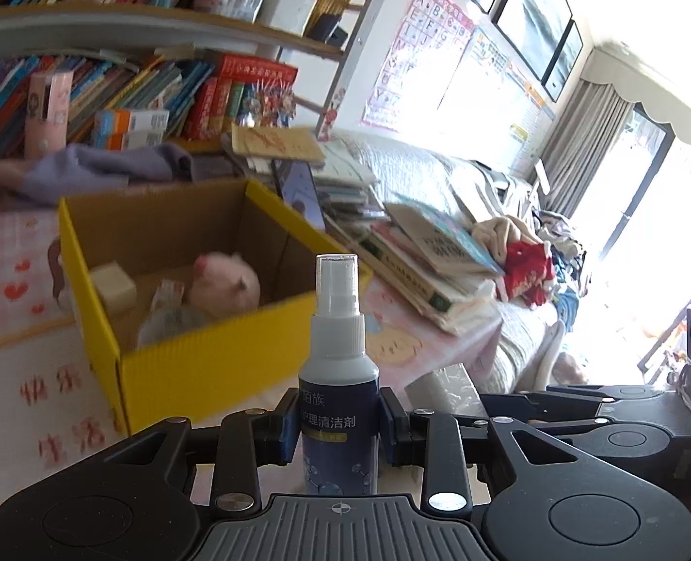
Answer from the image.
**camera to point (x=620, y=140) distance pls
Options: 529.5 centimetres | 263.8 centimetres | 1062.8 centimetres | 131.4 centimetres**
263.8 centimetres

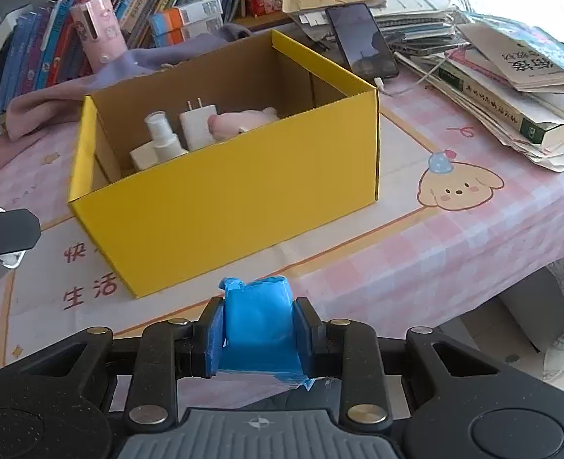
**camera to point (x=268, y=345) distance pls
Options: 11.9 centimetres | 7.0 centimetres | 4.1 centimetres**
11.9 centimetres

